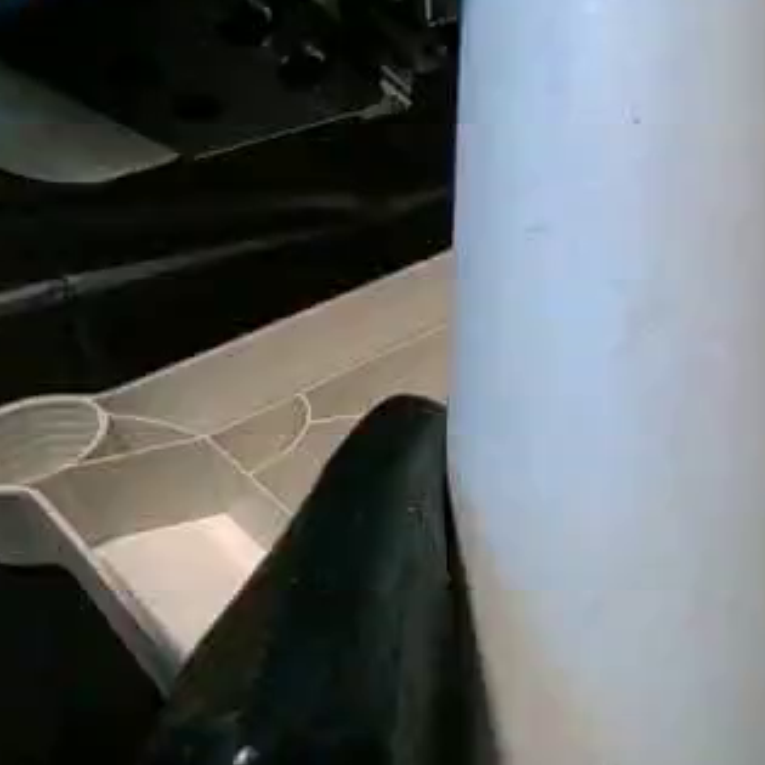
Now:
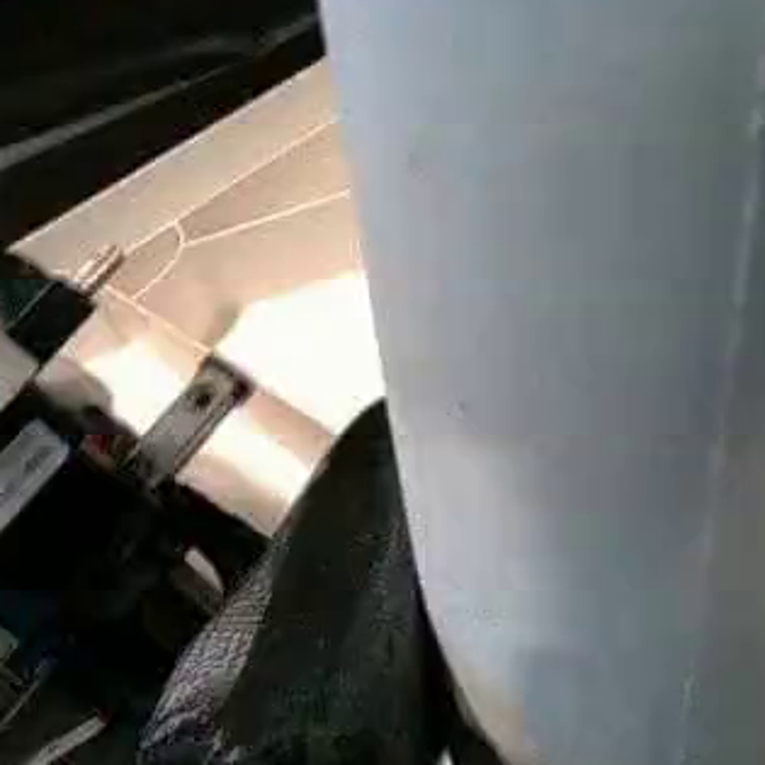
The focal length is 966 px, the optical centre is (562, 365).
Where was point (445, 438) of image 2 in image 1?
moved
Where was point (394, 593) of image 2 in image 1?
on the gripper
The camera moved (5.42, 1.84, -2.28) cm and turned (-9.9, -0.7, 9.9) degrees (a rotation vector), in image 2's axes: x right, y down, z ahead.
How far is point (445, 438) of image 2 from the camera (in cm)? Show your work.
Match in image 1: it moved, so can't triangulate
Depth by eye ≈ 6.0 cm
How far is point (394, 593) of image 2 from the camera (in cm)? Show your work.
Match in image 1: it moves with the camera, so can't triangulate
Depth by eye ≈ 7.2 cm
